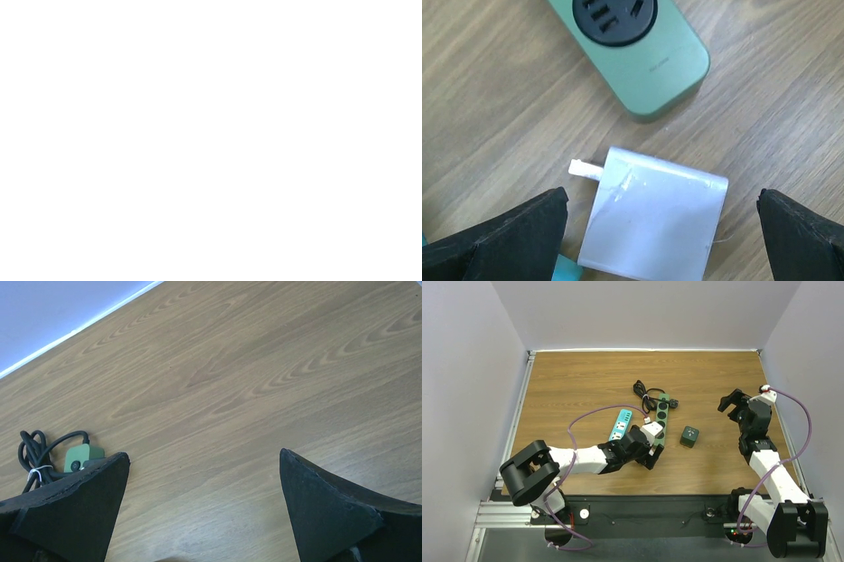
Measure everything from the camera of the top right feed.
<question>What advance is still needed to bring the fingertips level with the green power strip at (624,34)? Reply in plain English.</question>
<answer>Along where the gripper points, the separation between its tips and the green power strip at (624,34) is 2.2 inches.</answer>
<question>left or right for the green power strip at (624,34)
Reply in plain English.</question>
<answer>Measured against the claw, the green power strip at (624,34) lies left.</answer>
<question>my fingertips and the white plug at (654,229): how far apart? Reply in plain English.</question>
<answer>The straight-line distance between the gripper tips and the white plug at (654,229) is 0.6 inches.</answer>
